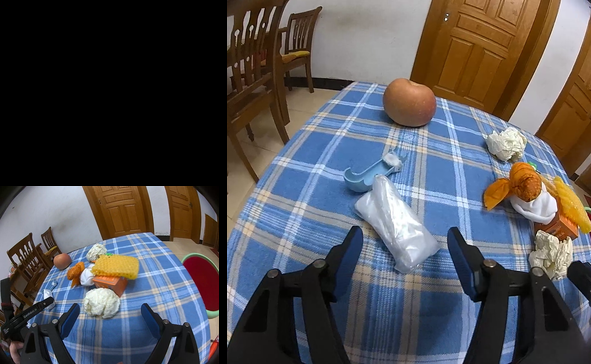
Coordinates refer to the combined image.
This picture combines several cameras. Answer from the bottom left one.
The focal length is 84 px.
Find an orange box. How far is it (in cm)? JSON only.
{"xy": [111, 282], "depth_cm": 13.6}
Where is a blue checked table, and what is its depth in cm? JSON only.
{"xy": [157, 284], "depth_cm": 15.5}
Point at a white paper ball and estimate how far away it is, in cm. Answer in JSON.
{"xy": [102, 303], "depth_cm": 12.5}
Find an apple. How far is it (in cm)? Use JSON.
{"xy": [62, 261], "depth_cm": 28.5}
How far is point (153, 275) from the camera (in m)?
0.171
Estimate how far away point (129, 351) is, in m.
0.093
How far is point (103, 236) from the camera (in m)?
1.404
